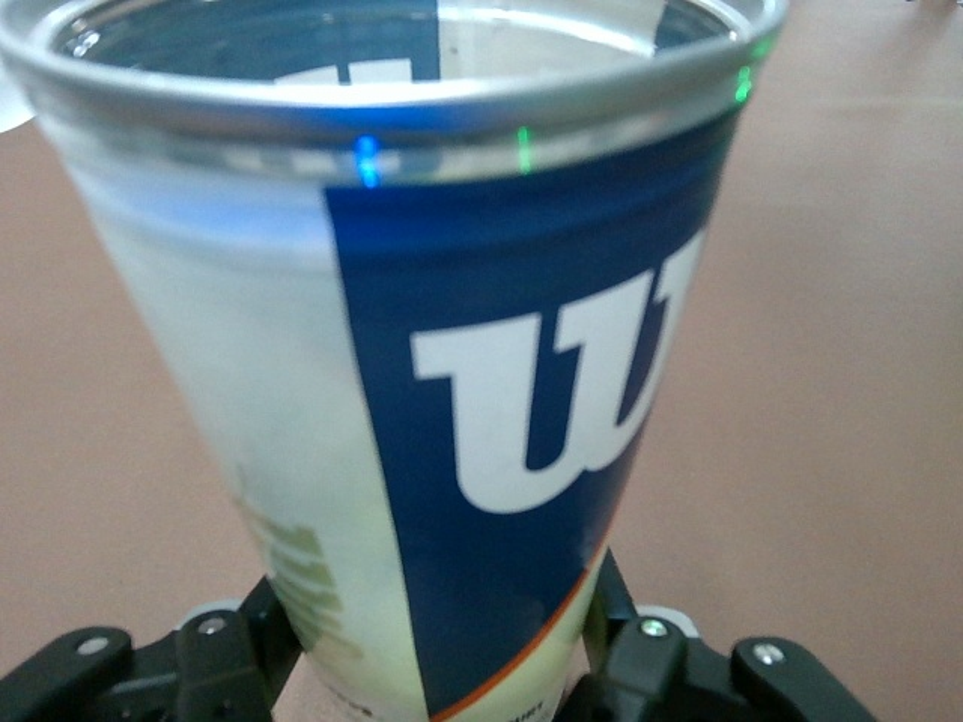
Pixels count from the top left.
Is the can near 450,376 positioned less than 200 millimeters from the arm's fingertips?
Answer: Yes.
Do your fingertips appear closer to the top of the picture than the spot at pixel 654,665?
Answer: Yes.
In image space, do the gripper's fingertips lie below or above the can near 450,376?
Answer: Below.
